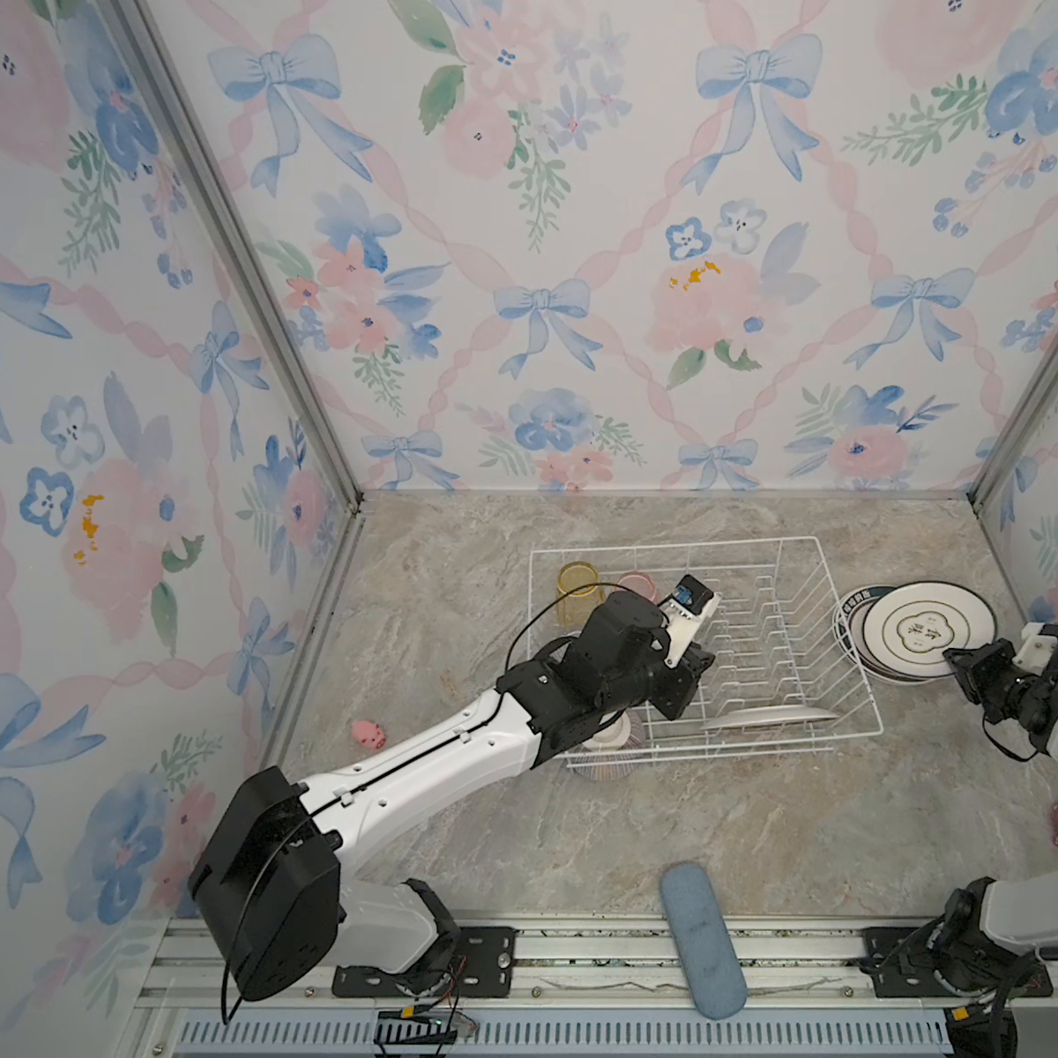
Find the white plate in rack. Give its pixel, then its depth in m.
(763, 713), 0.821 m
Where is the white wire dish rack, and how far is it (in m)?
(791, 667), 0.980 m
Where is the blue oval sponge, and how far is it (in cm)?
(694, 914), 76.3 cm
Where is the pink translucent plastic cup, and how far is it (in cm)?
(636, 581), 96.8 cm
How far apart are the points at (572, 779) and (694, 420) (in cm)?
63.0
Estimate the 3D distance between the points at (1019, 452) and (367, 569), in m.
1.15
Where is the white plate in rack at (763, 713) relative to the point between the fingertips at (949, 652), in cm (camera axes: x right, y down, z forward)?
-28.4, 6.1, -10.7
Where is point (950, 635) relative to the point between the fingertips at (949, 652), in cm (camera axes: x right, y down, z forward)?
1.0, -2.3, 1.4
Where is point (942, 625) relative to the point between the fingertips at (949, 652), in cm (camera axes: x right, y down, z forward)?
0.5, -3.6, 3.1
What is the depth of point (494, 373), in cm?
107.1
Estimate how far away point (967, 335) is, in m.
1.02
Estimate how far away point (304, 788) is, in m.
0.45
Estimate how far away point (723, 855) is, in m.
0.83
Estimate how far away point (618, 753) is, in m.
0.85
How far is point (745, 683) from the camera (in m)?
0.98
